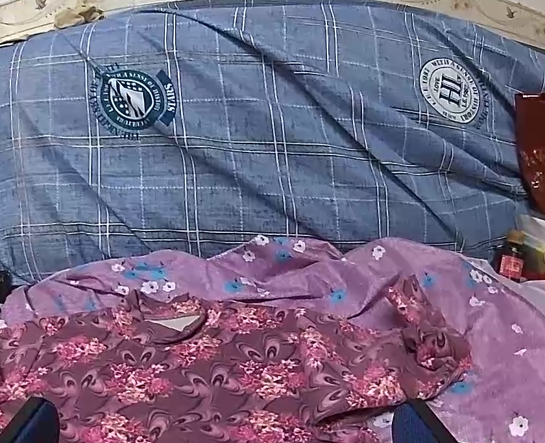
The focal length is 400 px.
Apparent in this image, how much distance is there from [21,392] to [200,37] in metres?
0.569

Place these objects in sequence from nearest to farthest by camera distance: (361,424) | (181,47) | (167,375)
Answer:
(361,424) → (167,375) → (181,47)

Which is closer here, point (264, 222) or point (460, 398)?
point (460, 398)

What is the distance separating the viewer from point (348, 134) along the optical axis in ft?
2.002

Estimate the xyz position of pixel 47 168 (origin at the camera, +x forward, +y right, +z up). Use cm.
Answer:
(57.7, -36.4, 9.9)

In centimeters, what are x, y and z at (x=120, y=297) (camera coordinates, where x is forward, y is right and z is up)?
(52.7, -21.5, -10.5)

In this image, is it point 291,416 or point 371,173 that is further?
point 371,173

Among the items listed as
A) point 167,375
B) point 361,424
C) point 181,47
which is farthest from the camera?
point 181,47

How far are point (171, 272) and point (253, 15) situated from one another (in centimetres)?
44.2

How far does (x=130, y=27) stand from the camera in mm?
590

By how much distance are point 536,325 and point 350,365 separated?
0.284 metres

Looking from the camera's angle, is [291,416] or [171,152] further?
[171,152]

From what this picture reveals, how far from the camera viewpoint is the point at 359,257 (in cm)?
57.5

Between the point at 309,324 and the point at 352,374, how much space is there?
89mm

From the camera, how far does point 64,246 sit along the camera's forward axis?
1.911 feet

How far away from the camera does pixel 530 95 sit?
60.0 cm

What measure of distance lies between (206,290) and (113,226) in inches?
7.49

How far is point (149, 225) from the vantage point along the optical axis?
23.48 inches

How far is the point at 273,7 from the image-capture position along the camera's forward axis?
62.4 cm

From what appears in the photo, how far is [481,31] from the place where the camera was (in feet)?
2.114

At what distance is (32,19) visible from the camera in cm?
71.7

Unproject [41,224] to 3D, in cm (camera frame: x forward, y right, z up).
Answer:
(57.6, -37.6, 0.5)

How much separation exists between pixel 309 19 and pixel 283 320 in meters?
0.491
